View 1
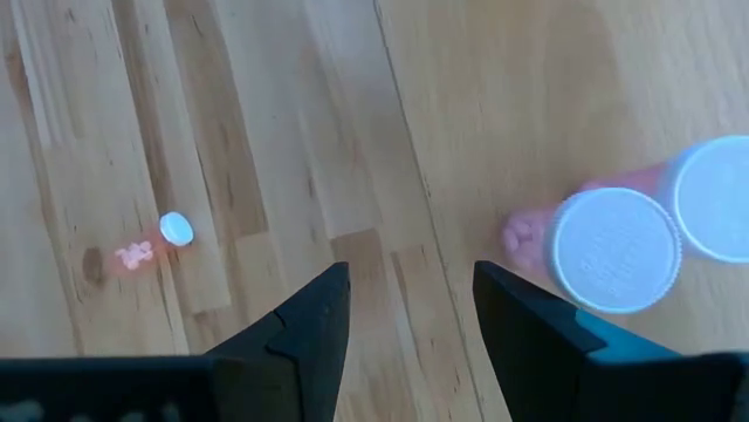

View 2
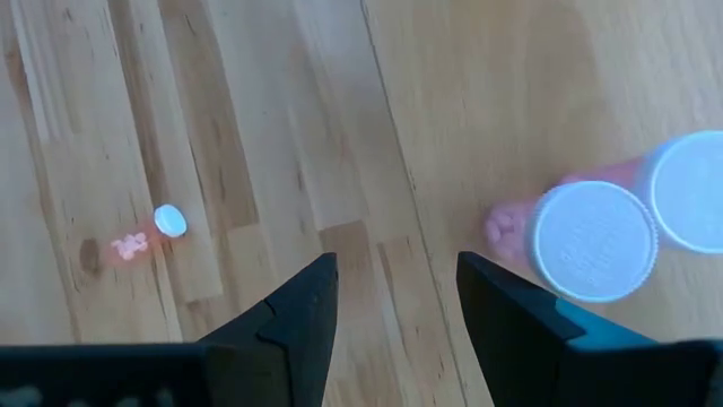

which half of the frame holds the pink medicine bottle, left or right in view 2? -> left
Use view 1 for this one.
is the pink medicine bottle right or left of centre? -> left
